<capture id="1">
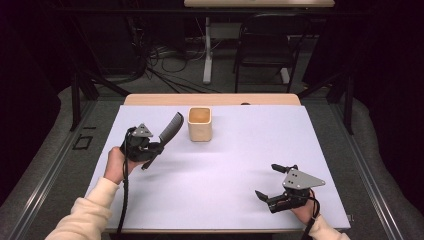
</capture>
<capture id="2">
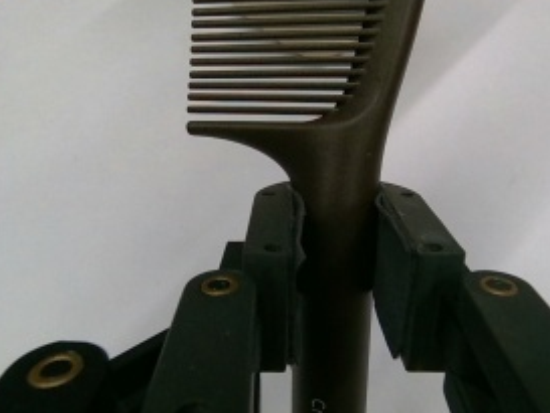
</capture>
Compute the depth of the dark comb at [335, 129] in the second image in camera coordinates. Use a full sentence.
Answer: Relative to the camera, the dark comb at [335, 129] in the second image sits at a depth of 7.7 centimetres.
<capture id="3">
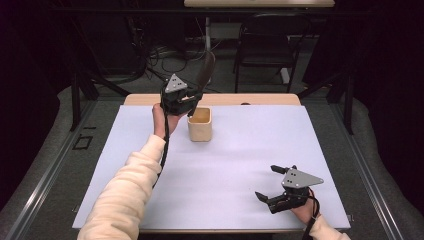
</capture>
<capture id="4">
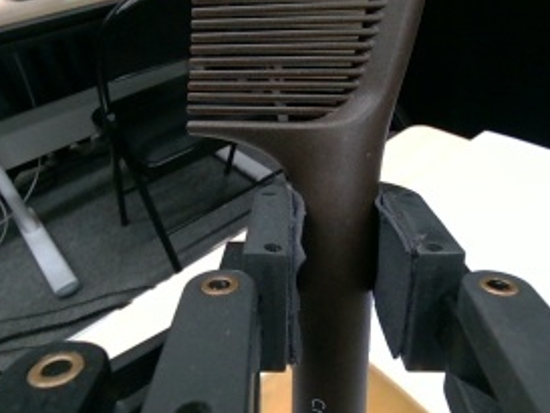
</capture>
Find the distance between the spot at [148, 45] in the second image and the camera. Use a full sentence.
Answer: The spot at [148, 45] in the second image appears at a camera distance of 25.0 centimetres.
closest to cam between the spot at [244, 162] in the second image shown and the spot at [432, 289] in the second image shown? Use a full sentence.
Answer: Comparing the spot at [244, 162] in the second image shown and the spot at [432, 289] in the second image shown, the smaller distance from the camera belongs to the spot at [432, 289] in the second image shown.
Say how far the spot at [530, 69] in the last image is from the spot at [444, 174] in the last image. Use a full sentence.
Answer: In the real scene, the spot at [530, 69] in the last image and the spot at [444, 174] in the last image are separated by 72.7 centimetres, point to point.
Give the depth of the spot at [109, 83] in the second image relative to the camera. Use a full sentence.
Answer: Looking through the camera, the spot at [109, 83] in the second image is about 24.0 centimetres away.
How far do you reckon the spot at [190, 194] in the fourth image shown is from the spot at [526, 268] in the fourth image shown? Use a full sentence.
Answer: A string stretched from the spot at [190, 194] in the fourth image shown to the spot at [526, 268] in the fourth image shown would measure 130.4 centimetres.
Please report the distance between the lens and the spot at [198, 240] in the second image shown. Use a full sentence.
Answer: Along the camera's viewing axis, the spot at [198, 240] in the second image shown is 19.5 centimetres out.
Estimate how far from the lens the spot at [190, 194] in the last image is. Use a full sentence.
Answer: From the lens, the spot at [190, 194] in the last image is about 155.2 centimetres away.
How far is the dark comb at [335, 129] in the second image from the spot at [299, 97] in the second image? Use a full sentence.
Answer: Measured in 3D, the distance from the dark comb at [335, 129] in the second image to the spot at [299, 97] in the second image is 1.0 centimetres.
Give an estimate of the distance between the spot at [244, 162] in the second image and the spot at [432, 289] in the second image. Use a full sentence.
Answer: The 3D distance between the spot at [244, 162] in the second image and the spot at [432, 289] in the second image comes to 15.3 centimetres.
